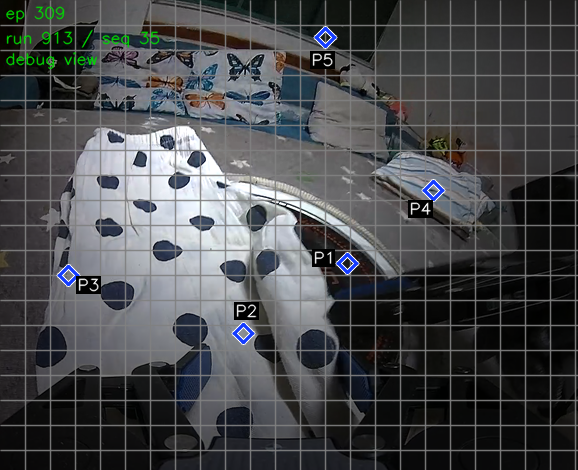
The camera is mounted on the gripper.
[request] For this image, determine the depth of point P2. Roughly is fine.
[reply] 18 cm
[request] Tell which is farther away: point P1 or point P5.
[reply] point P5
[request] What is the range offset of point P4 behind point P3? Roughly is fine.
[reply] 37 cm
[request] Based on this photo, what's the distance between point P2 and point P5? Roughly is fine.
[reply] 302 cm
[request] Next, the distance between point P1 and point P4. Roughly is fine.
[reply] 32 cm
